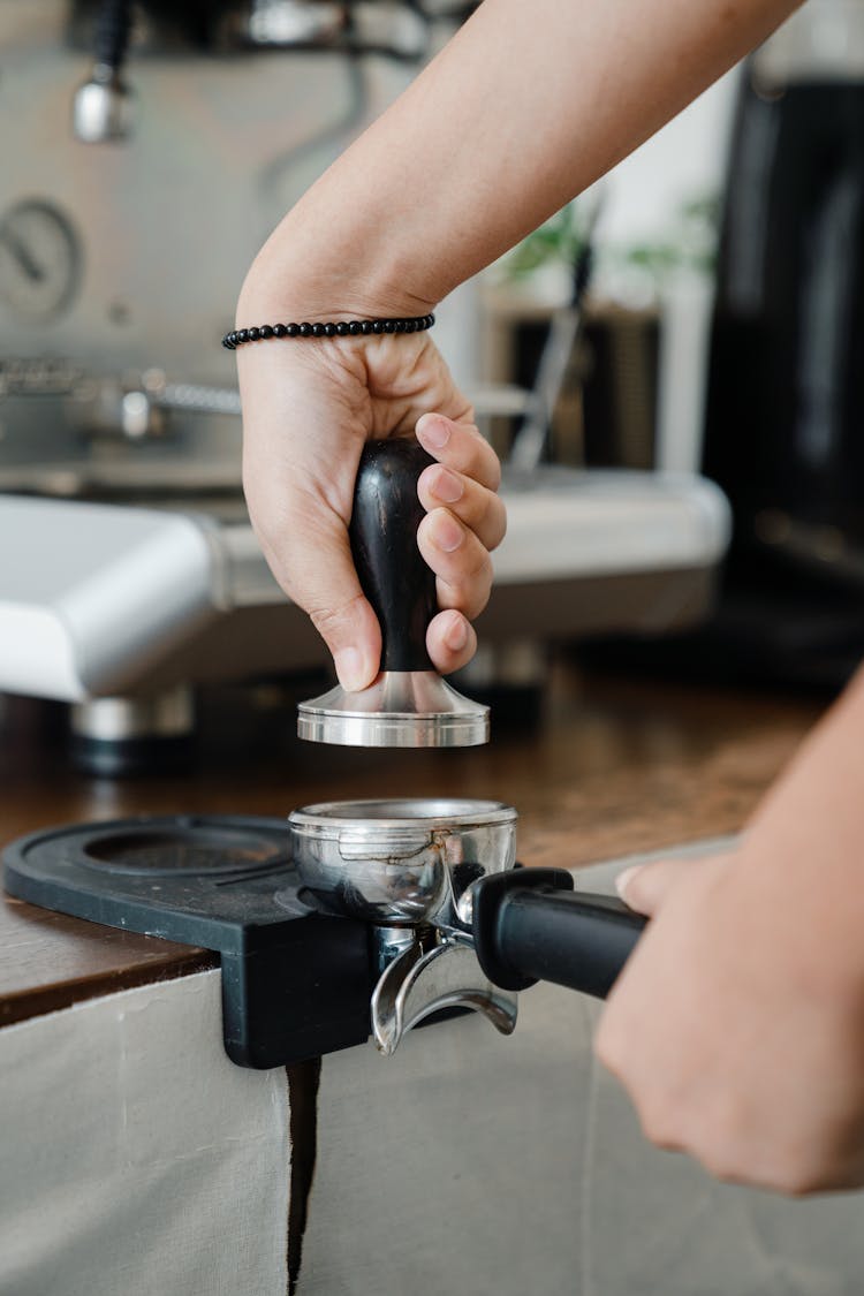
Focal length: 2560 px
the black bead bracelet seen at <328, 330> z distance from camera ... 79.1 cm
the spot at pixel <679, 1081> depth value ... 62.5 cm
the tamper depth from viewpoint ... 78.0 cm
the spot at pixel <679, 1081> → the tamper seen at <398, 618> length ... 20.6 cm
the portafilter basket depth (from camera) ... 73.6 cm
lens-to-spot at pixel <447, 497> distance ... 77.5 cm
